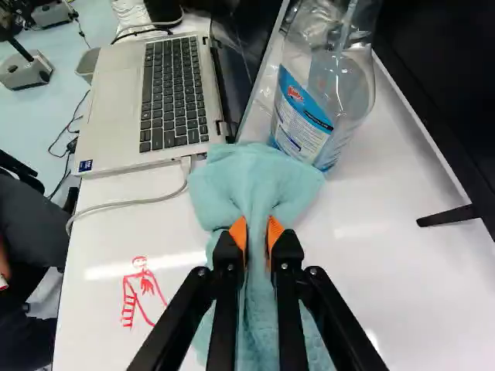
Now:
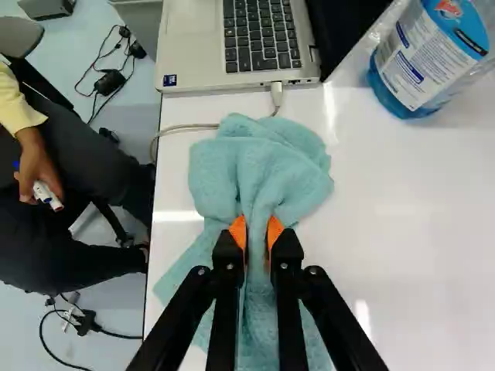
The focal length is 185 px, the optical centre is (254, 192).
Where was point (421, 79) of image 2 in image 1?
[299, 148]
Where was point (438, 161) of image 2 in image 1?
[341, 212]
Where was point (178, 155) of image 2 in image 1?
[89, 238]
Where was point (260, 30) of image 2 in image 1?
[173, 111]
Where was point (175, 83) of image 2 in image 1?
[90, 168]
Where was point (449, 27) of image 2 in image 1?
[300, 108]
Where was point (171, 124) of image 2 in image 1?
[85, 206]
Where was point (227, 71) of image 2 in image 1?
[141, 151]
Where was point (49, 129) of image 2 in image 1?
[1, 205]
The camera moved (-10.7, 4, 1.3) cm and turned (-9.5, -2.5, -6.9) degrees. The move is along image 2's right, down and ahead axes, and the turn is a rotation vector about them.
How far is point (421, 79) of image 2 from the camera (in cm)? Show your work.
Match in image 1: (299, 148)
Lens distortion: small
Corrected for the turn = (299, 148) rotated by (9.5, 2.5, 6.9) degrees = (318, 120)
Shift in x = 318 − 421 = -103 px
Pixels from centre = 318 − 254 = 64 px
Depth = (focal length × move right − pixels from centre × move ahead) ÷ shift = (185 × (-10.7) − 64 × 1.3) ÷ (-103) = (-1979.5 − 83.2) ÷ (-103) = -2062.7 ÷ (-103) = 20.0 cm
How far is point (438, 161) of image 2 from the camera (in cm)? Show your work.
Match in image 1: (341, 212)
Lens distortion: small
Corrected for the turn = (341, 212) rotated by (9.5, 2.5, 6.9) degrees = (349, 192)
Shift in x = 349 − 438 = -89 px
Pixels from centre = 349 − 254 = 95 px
Depth = (focal length × move right − pixels from centre × move ahead) ÷ shift = (185 × (-10.7) − 95 × 1.3) ÷ (-89) = (-1979.5 − 123.5) ÷ (-89) = -2103 ÷ (-89) = 23.6 cm
